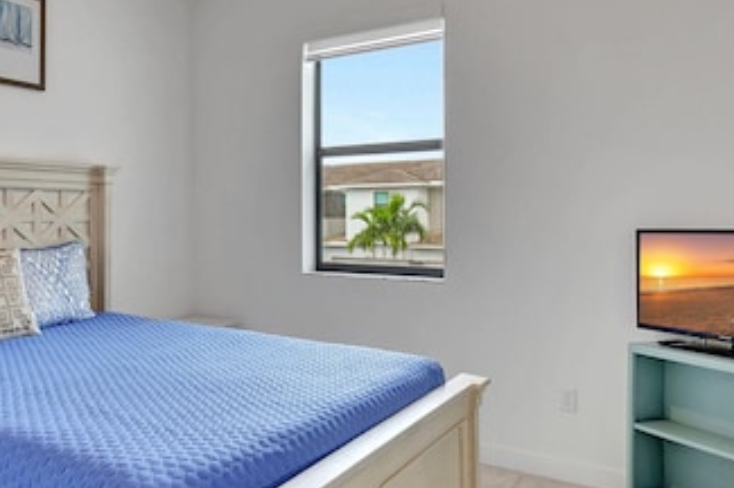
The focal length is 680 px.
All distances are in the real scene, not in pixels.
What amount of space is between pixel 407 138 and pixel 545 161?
31.2 inches

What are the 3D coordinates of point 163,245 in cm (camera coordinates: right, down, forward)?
(-125, 1, 403)

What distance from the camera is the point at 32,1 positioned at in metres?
3.08

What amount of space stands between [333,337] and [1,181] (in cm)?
192

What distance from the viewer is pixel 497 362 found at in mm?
3423

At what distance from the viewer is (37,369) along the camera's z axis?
212 centimetres

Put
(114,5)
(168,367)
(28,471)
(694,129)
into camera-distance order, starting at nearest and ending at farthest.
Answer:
(28,471) < (168,367) < (694,129) < (114,5)

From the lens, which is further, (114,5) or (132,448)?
(114,5)

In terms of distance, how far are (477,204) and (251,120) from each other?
1456 millimetres

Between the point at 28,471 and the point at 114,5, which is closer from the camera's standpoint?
the point at 28,471

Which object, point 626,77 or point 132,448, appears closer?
point 132,448

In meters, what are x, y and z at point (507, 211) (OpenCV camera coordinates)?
(0.63, -0.16, 3.35)

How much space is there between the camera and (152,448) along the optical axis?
1489 mm

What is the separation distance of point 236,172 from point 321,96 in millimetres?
696

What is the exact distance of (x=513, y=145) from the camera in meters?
3.32

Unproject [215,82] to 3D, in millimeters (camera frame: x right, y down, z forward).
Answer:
(-955, -1017, 4117)

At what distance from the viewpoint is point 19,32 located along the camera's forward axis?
3.02 meters

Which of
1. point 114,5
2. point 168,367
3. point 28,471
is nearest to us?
point 28,471

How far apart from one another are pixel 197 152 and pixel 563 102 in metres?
2.19

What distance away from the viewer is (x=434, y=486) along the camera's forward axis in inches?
88.6

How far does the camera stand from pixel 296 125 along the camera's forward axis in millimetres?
3876

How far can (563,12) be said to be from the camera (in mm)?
3189

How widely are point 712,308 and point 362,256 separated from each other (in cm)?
174
